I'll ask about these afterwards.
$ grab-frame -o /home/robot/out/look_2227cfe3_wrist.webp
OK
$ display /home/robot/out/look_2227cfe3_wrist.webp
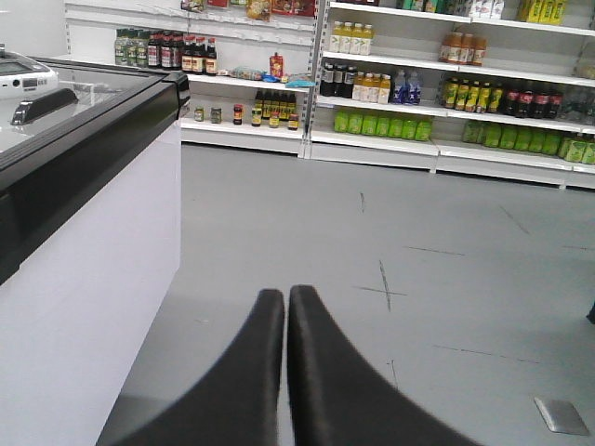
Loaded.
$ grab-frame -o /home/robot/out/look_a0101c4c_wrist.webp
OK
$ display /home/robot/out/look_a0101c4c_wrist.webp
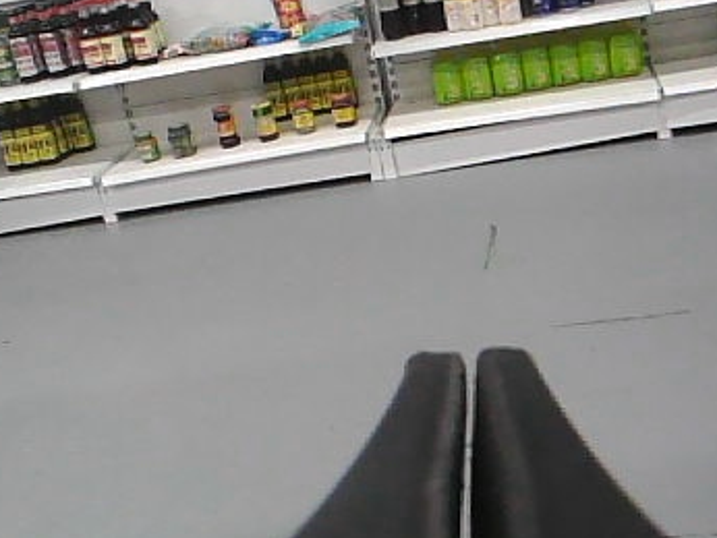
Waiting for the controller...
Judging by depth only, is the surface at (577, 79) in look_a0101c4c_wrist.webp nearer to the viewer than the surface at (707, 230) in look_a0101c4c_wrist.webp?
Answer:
No
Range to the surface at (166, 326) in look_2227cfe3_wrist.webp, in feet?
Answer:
4.9
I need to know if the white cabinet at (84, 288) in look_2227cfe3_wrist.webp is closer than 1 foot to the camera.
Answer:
No
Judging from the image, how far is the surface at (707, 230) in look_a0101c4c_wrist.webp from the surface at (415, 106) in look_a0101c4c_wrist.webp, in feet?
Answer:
4.4
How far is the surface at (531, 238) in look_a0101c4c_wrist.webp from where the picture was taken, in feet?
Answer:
8.6
